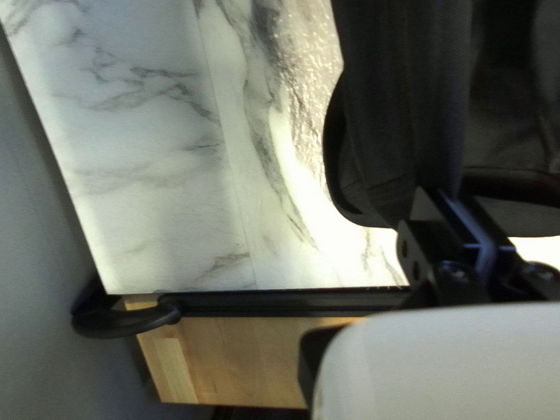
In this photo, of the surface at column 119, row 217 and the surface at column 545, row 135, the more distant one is the surface at column 119, row 217.
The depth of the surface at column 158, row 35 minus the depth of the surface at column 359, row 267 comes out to -2.1 inches.
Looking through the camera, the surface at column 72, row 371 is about 15.9 inches away.
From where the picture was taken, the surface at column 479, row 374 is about 2.6 inches away.
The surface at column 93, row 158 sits 14.0 inches from the camera.
